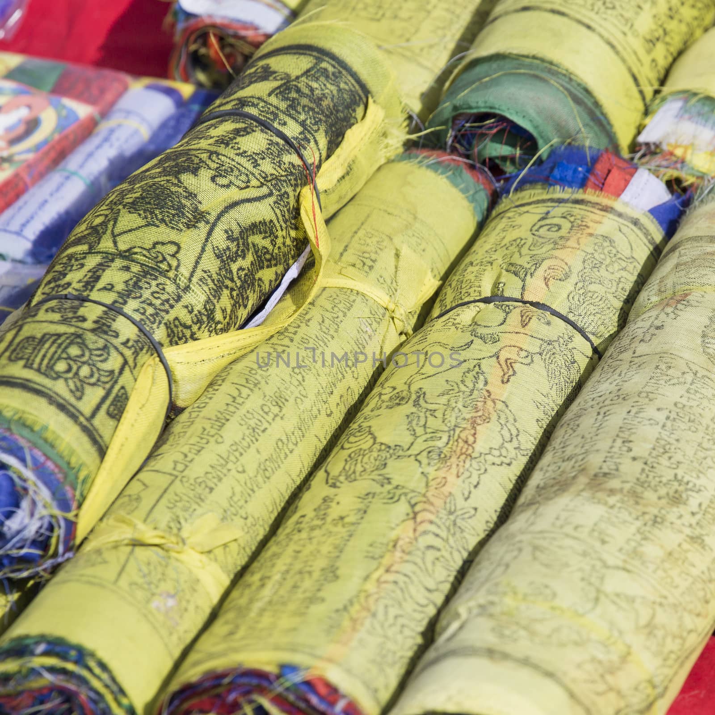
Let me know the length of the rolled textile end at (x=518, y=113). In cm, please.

9.1

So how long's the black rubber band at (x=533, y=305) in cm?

7.4

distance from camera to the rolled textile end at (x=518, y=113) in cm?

62.1

